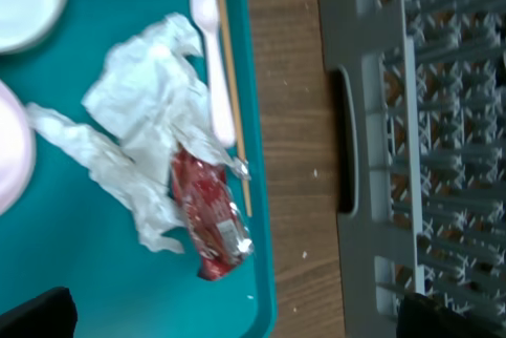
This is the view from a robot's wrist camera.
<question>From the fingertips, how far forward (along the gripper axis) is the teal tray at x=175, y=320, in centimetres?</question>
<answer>approximately 16.8 cm</answer>
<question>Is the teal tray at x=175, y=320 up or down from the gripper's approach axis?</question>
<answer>down</answer>
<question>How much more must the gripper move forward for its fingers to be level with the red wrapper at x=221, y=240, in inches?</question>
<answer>approximately 6.6 in</answer>
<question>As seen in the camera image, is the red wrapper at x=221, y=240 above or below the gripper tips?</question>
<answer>above</answer>
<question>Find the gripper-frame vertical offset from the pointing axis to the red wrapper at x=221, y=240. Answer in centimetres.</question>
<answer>down: 9.7 cm</answer>
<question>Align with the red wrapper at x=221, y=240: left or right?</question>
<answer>left</answer>
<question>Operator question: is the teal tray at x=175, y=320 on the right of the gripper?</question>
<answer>no</answer>
